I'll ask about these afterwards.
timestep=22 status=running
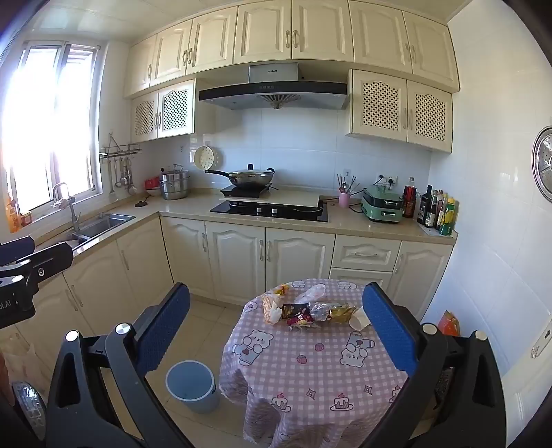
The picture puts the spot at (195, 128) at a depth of 54.7 inches.
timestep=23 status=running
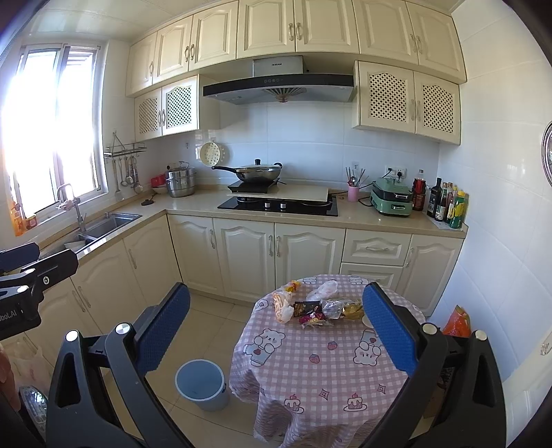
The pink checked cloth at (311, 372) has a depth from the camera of 16.7 inches.
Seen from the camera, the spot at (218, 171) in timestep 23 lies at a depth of 71.1 inches.
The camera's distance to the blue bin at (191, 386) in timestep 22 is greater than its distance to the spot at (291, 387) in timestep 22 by 17.7 inches.
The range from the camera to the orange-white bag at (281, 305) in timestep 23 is 23.9 inches.
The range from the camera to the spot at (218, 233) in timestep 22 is 52.0 inches.
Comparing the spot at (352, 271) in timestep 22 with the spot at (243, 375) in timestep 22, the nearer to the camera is the spot at (243, 375) in timestep 22.
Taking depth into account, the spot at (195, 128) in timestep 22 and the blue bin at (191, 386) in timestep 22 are 66.8 inches apart.
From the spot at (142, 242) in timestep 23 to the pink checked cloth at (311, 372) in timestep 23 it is 48.5 inches.
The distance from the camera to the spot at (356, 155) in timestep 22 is 58.8 inches.
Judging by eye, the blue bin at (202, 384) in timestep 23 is 34.1 inches from the camera.
